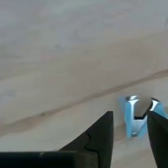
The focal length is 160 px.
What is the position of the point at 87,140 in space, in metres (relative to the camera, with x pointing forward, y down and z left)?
(0.067, 0.023, -0.001)

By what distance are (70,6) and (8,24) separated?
0.207 ft

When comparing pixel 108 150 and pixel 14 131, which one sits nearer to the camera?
pixel 108 150

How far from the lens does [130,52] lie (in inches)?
7.16

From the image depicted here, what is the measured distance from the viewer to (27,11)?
0.571ft

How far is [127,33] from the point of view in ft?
0.587

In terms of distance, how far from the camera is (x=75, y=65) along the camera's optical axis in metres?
0.183

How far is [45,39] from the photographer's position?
0.585ft

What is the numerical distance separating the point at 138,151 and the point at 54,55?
0.514 ft

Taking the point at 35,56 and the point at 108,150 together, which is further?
the point at 35,56

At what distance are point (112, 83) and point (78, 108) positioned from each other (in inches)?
1.91

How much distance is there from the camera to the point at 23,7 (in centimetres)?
17.3

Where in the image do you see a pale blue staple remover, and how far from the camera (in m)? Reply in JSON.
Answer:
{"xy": [136, 119], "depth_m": 0.180}

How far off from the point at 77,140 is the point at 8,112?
142 mm

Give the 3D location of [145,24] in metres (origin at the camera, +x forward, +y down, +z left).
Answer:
(0.177, -0.069, -0.069)

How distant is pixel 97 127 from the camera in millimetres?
79

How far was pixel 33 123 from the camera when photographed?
19.1cm
